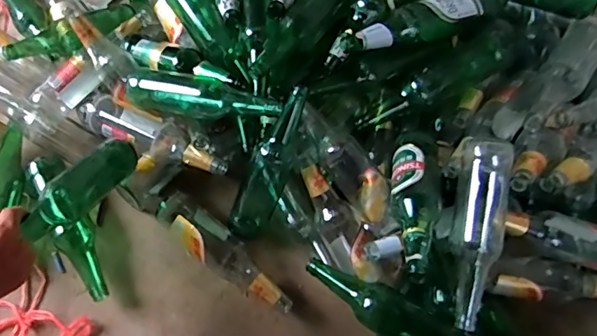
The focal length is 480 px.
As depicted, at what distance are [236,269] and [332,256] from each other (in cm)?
16.5

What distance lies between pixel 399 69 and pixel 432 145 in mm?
147

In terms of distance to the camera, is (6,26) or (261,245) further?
(6,26)

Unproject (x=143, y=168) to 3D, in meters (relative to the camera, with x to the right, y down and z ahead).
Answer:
(-0.269, 0.000, 0.806)

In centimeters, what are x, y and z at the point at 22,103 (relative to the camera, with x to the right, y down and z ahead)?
(-54.0, -12.6, 88.8)

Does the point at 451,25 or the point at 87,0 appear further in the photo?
the point at 87,0

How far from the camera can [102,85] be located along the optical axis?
0.880 meters

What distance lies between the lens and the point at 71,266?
0.770m

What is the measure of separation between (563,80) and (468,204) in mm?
286

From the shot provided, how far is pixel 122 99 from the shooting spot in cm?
81.4

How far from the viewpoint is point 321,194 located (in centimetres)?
79.9

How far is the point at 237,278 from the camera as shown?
0.800 meters

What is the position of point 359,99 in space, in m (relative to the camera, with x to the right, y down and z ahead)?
(0.104, -0.123, 0.884)

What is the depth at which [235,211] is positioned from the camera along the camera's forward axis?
81.3 centimetres

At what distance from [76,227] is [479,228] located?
2.049 feet

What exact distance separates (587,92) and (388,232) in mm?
412

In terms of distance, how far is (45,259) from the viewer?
0.767m

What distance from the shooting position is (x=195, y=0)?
0.858 meters

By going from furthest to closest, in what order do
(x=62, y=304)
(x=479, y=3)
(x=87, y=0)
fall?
(x=87, y=0)
(x=479, y=3)
(x=62, y=304)

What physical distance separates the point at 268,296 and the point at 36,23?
73.3cm

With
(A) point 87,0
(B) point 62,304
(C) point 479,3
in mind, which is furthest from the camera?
(A) point 87,0

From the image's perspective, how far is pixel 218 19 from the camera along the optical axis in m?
0.811
